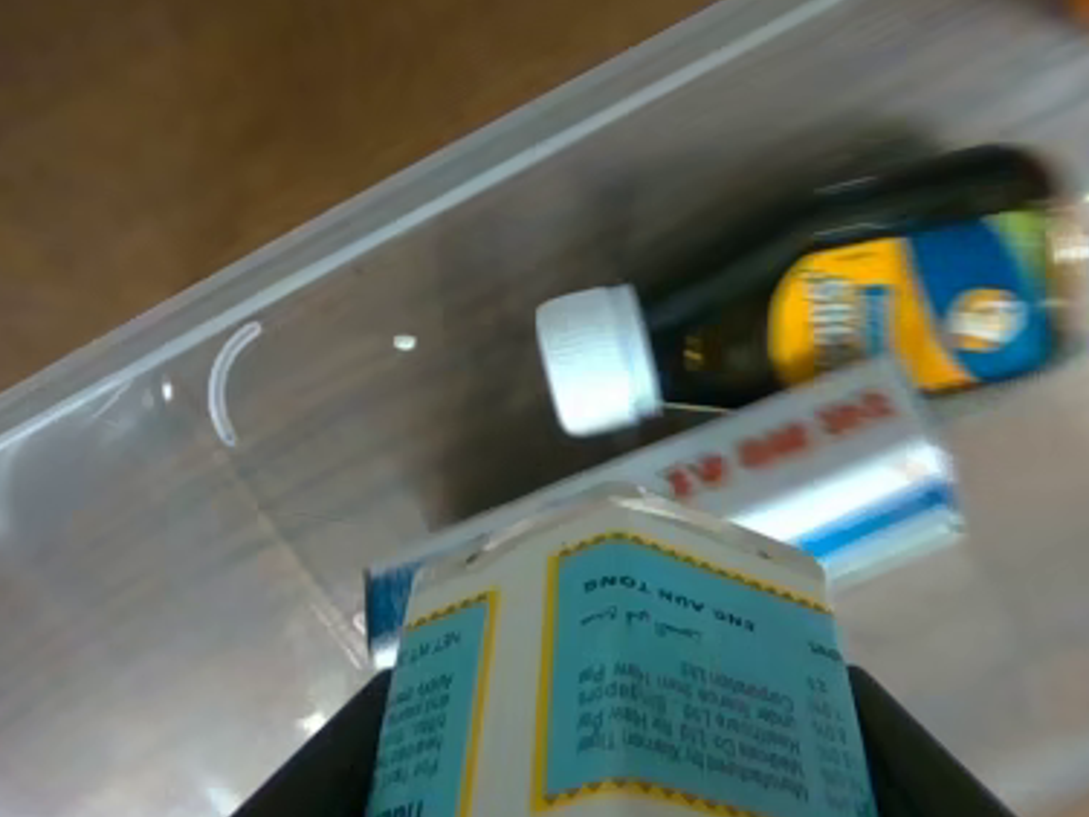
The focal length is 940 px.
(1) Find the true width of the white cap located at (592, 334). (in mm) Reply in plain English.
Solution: Measured across, the white cap located at (592, 334) comes to 22 mm.
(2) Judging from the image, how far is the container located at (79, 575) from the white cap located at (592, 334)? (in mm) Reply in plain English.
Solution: As the crow flies, the container located at (79, 575) to the white cap located at (592, 334) is 147 mm.
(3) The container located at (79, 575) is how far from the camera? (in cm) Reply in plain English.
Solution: The container located at (79, 575) sits 23.3 cm from the camera.
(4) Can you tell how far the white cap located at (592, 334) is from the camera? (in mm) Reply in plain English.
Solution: The z-distance from the camera to the white cap located at (592, 334) is 194 mm.
